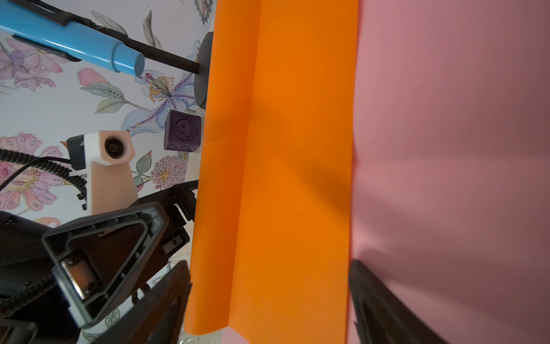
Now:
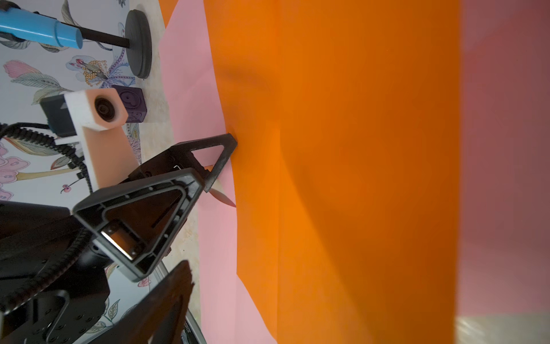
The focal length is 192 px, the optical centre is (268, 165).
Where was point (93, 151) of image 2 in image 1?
moved
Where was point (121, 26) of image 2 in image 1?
[197, 44]
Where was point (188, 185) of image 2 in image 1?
moved
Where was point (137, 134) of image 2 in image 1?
[187, 157]
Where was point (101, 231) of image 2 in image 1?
moved
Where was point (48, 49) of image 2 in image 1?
hidden
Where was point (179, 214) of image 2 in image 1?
moved
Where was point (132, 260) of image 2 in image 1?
moved
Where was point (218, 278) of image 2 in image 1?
out of view
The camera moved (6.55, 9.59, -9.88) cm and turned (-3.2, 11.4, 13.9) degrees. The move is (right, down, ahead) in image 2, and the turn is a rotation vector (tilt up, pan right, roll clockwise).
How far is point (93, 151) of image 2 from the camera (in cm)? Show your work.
Same point in image 1: it moved, so can't triangulate
Estimated depth ≈ 15.4 cm
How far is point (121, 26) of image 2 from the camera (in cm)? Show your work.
Same point in image 1: (197, 44)
Lens distortion: small, but non-square pixels can throw off triangulation
Estimated depth ≈ 44.5 cm
